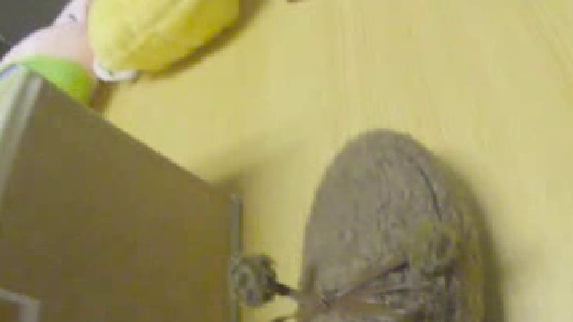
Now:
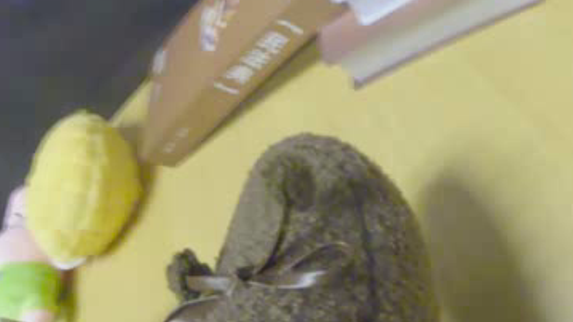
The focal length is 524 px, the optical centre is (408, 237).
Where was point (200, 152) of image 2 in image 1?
out of view
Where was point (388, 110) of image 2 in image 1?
out of view
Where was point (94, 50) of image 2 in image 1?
out of view
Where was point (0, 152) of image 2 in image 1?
out of view
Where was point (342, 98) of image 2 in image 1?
out of view
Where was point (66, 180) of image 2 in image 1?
out of view
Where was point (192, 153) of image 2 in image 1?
out of view
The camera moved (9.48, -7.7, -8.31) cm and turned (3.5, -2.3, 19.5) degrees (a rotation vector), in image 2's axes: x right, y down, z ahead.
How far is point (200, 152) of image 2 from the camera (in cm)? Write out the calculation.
In image 1: out of view, so can't triangulate
Depth by eye ≈ 50.7 cm
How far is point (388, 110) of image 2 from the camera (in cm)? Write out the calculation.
In image 1: out of view, so can't triangulate
Depth by eye ≈ 39.1 cm
